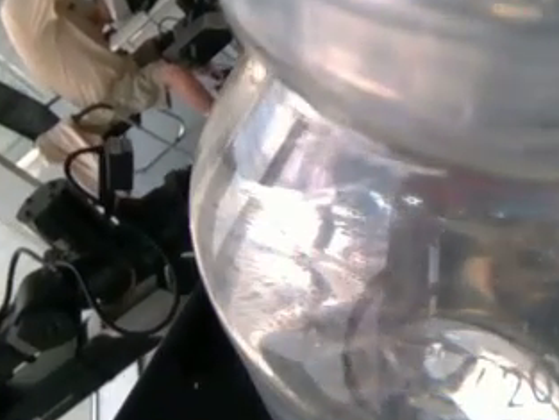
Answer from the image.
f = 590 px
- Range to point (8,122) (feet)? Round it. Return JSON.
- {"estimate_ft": 9}
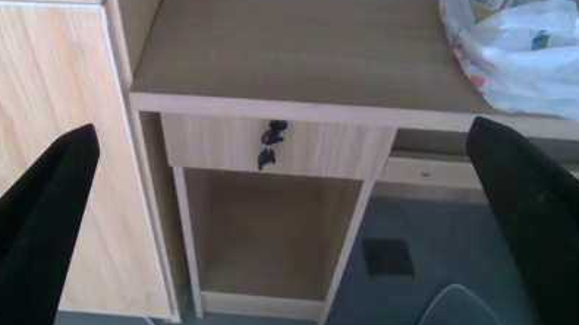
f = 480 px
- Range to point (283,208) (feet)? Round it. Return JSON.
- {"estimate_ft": 4}
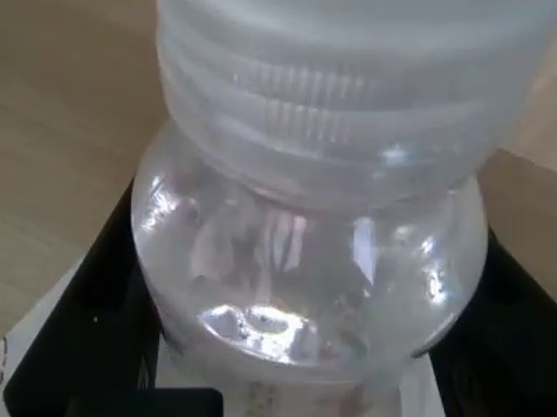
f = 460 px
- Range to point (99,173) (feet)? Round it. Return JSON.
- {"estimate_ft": 1}
